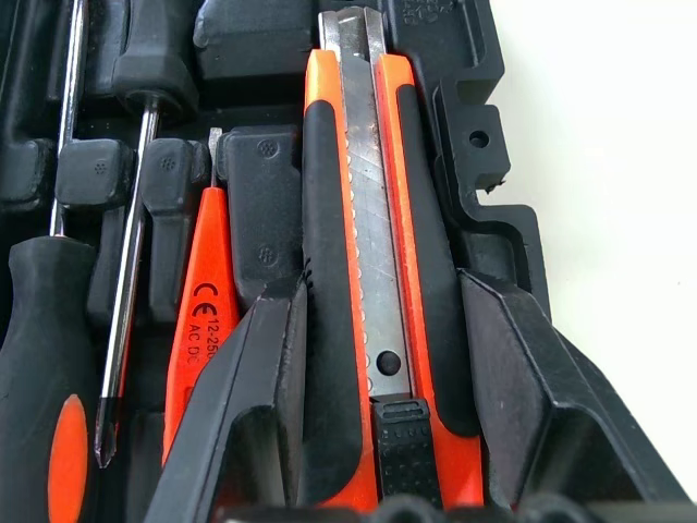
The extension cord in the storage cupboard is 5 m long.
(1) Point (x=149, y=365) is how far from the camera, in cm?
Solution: I'd say 10.8 cm.
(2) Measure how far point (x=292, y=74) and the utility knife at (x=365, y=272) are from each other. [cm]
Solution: About 6.8 cm, straight-line.
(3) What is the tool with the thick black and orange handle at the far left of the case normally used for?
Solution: Turning screws
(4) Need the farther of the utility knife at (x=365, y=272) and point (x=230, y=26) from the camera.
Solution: Point (x=230, y=26) is the farther one.
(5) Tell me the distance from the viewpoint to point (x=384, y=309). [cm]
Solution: Around 9.2 cm.
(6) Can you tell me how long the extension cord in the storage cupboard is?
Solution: 5 m
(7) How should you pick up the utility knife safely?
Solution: Grip it by the handle and keep its blade retracted.
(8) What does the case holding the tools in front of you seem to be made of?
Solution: It seems to be made of black molded plastic.
